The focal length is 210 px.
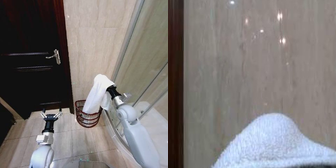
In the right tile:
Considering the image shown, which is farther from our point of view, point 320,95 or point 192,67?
point 192,67

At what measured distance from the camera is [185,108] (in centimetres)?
53.8

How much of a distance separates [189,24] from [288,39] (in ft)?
0.835

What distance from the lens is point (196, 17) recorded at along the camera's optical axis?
1.818 ft

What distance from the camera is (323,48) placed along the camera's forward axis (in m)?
0.460

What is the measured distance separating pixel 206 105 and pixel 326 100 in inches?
11.04

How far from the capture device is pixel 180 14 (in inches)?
21.70

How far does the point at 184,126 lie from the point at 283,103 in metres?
0.246

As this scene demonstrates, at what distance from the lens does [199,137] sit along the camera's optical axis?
1.708 ft

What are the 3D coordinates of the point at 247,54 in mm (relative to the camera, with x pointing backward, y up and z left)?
(-508, 52, 9)

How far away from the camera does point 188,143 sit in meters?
0.528

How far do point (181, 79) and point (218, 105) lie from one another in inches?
4.13

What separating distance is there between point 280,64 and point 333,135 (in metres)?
0.166

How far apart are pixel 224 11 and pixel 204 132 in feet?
0.747

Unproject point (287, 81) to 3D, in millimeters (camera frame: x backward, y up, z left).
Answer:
(-475, 3, -82)

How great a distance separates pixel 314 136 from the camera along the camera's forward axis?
447 mm

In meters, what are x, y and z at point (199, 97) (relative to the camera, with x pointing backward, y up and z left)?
(-0.530, -0.024, 0.124)

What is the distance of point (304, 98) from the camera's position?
461 millimetres

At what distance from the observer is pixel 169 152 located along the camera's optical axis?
520mm
